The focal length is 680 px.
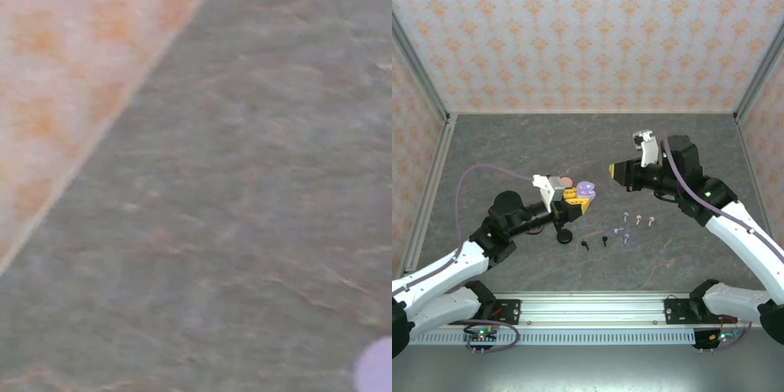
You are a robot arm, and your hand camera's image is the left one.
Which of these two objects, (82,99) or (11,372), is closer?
(11,372)

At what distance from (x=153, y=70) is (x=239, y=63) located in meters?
0.124

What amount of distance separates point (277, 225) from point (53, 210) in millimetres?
292

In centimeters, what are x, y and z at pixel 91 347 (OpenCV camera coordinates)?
(-8.6, 12.7, 58.7)

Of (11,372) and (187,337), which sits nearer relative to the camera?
(187,337)

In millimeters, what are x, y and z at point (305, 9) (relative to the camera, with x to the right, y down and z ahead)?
(108, -182, 656)

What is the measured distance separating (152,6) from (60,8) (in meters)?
0.119

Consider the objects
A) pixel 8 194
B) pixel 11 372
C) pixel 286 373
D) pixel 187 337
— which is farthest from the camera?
pixel 8 194

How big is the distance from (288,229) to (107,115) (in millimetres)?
386

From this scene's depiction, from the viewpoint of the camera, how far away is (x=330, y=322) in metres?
0.458

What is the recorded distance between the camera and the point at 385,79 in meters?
0.544

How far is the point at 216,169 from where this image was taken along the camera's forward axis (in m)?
0.610

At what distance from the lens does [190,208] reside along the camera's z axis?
60.4 centimetres

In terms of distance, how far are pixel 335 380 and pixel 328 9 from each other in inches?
14.21

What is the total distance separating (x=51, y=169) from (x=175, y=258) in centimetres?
29.6

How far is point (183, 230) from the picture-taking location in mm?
594

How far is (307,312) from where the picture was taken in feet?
1.552

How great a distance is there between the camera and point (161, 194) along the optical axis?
2.095 ft

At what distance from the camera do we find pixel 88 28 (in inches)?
31.43

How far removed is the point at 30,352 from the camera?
24.90 inches

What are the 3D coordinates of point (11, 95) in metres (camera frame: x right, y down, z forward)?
(-0.199, -0.110, 0.770)

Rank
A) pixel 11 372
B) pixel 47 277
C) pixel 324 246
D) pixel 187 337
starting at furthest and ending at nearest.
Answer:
1. pixel 47 277
2. pixel 11 372
3. pixel 187 337
4. pixel 324 246

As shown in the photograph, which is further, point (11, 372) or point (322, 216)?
point (11, 372)
